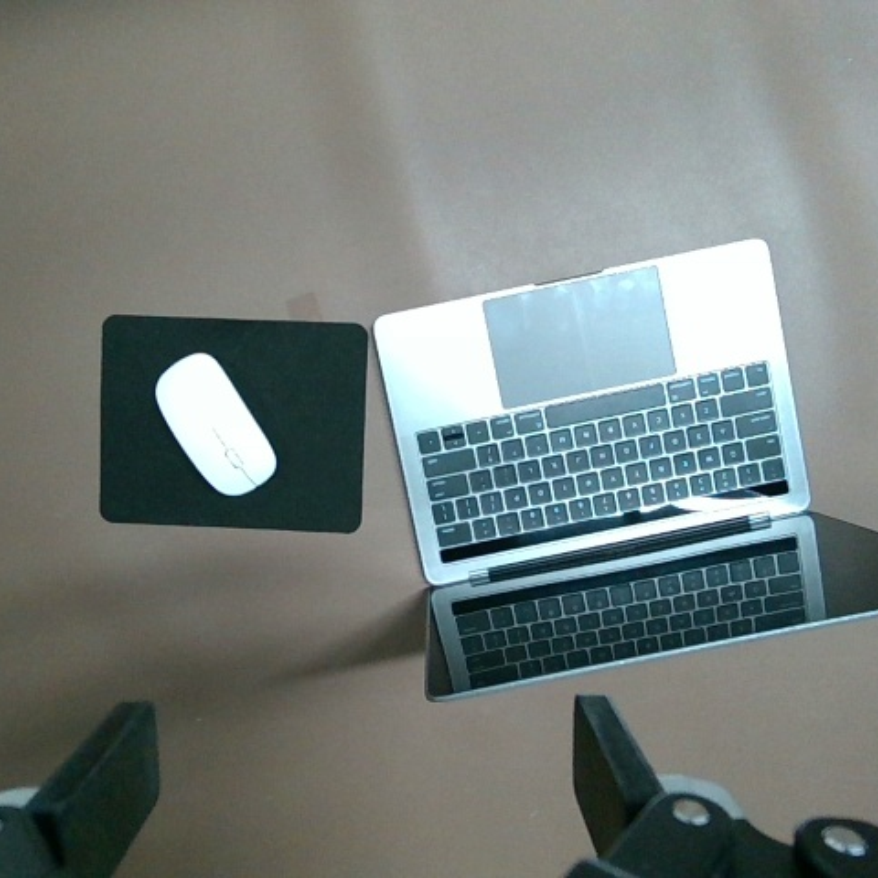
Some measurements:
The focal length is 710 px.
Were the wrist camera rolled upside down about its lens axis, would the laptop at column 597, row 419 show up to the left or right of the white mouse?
left
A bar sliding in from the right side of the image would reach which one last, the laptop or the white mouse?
the white mouse
